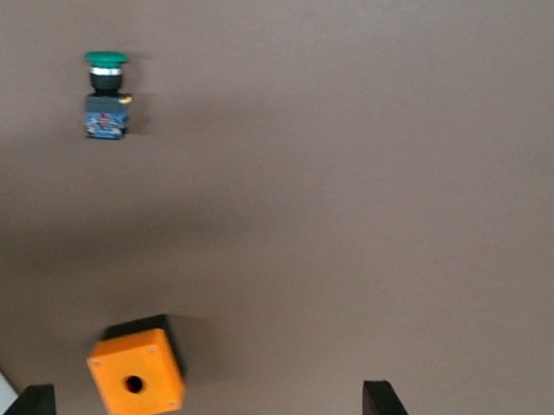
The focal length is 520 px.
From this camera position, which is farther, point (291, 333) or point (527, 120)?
point (291, 333)

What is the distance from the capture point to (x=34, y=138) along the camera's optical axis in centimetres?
50.4

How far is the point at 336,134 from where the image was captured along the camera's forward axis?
0.512 metres

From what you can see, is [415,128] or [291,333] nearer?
[415,128]

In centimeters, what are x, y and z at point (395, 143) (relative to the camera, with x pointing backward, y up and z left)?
(-51.6, 6.3, -11.5)

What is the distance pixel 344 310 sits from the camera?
57.1cm

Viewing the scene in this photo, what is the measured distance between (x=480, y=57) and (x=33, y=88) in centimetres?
42.6

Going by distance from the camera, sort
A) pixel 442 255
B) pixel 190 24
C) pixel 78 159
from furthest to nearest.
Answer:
pixel 442 255, pixel 78 159, pixel 190 24

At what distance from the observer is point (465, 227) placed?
545 millimetres

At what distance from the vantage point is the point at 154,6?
470mm

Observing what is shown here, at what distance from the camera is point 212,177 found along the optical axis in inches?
20.53

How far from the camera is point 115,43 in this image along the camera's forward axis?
479 mm

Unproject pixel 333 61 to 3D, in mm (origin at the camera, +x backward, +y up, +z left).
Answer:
(-491, 137, -52)

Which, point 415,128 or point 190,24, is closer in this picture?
point 190,24

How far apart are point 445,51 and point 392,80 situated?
53 mm

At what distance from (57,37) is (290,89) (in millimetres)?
226

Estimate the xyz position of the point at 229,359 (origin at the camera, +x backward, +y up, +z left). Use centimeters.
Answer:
(-58.5, -17.0, 5.4)

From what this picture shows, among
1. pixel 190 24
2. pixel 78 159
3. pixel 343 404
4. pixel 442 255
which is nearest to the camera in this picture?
pixel 190 24

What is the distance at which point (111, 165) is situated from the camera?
51.4 centimetres

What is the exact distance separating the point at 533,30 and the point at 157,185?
38.4 centimetres

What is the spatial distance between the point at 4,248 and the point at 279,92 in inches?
13.09

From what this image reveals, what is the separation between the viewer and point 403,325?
22.77 inches

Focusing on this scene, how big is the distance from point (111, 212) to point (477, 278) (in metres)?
0.390
